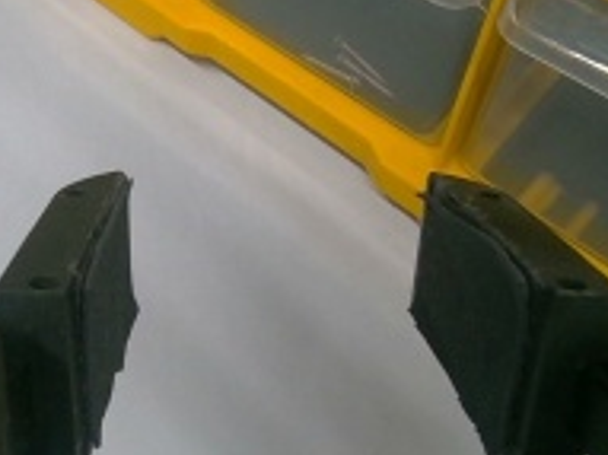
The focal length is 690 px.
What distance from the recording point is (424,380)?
8.52 inches

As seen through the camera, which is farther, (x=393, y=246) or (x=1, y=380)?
(x=393, y=246)

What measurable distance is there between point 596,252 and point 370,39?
90mm

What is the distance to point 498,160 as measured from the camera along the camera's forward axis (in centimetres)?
21.1

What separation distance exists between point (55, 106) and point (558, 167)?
0.601 feet

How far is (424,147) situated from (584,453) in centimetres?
15.2

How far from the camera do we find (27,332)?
0.071 m

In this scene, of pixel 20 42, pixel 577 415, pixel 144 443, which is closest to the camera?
pixel 577 415

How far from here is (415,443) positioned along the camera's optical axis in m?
0.207

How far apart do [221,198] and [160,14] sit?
7.8 centimetres

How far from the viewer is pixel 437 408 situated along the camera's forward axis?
0.696ft

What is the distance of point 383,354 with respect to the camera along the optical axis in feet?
0.722

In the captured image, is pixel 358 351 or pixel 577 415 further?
pixel 358 351

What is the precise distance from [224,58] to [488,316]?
19.2 cm

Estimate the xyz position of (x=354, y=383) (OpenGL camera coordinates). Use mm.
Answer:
(15, -47, -215)

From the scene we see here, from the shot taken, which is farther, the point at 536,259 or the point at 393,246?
the point at 393,246

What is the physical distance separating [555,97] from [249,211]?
0.350ft

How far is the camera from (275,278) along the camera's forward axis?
23.1 centimetres

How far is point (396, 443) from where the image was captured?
0.207 metres

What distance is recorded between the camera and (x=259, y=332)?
22.2 cm

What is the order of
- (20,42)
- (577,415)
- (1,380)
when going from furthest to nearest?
(20,42)
(577,415)
(1,380)

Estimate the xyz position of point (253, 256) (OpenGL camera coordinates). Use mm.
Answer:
(-18, -10, -236)

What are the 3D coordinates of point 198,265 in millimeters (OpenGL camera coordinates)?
(-36, -13, -233)
